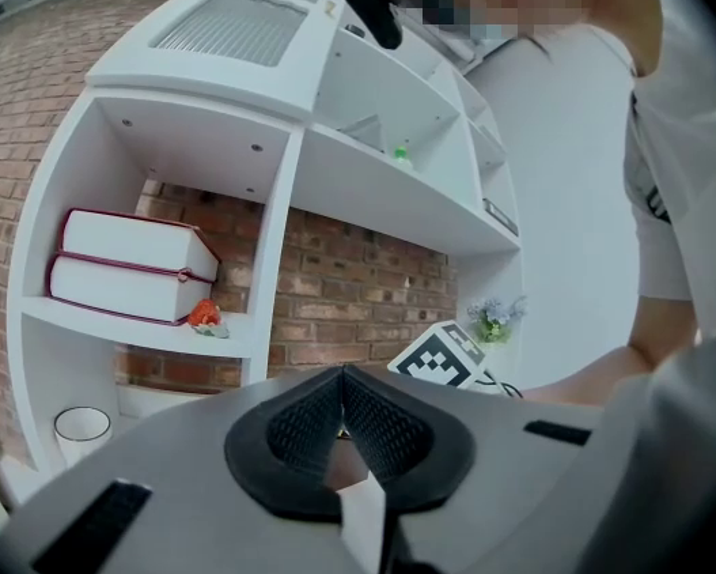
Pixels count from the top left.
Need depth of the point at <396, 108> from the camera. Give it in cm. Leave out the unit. 43.4
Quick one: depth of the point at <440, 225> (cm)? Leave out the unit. 46.5
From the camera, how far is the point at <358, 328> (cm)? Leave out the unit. 59.0
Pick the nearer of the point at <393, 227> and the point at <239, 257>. point at <239, 257>
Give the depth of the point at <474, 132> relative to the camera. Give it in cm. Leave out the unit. 47.3
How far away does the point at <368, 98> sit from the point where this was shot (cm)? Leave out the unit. 40.9
